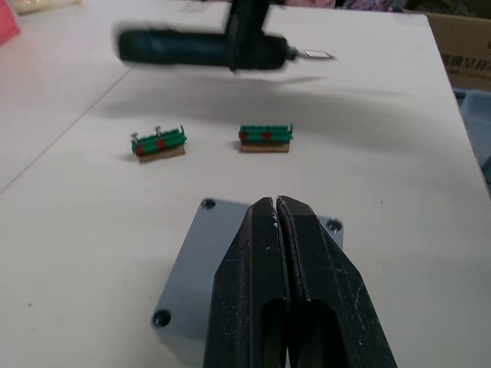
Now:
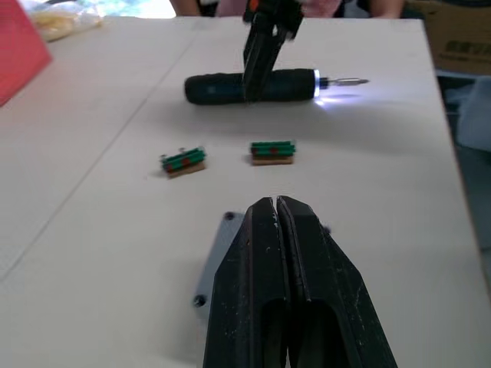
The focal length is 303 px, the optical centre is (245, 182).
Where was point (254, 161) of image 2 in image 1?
[242, 147]
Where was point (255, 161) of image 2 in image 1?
[244, 147]
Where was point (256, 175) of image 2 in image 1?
[245, 164]
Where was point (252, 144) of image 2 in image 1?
[242, 127]
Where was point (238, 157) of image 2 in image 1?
[224, 142]
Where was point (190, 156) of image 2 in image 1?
[167, 137]
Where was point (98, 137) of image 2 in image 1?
[61, 114]
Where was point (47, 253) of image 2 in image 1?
out of view
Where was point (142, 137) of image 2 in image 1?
[113, 116]
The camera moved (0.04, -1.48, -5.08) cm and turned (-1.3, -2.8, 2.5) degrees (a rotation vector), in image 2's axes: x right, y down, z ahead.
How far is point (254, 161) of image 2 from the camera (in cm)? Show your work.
In image 1: (242, 147)
Lens distortion: small
Corrected for the turn = (242, 147) rotated by (1.3, 2.8, -2.5) degrees = (255, 140)
Shift in y = 140 − 161 = -21 px
Pixels from centre = 140 − 182 = -42 px
Depth = (focal length × move down − pixels from centre × move ahead) / shift = (303 × (-1.48) − (-42) × (-5.08)) / (-21) = (-448.44 − 213.36) / (-21) = -661.8 / (-21) = 31.5 cm
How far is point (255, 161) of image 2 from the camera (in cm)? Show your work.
In image 1: (244, 147)
Lens distortion: small
Corrected for the turn = (244, 147) rotated by (1.3, 2.8, -2.5) degrees = (257, 140)
Shift in y = 140 − 161 = -21 px
Pixels from centre = 140 − 182 = -42 px
Depth = (focal length × move down − pixels from centre × move ahead) / shift = (303 × (-1.48) − (-42) × (-5.08)) / (-21) = (-448.44 − 213.36) / (-21) = -661.8 / (-21) = 31.5 cm
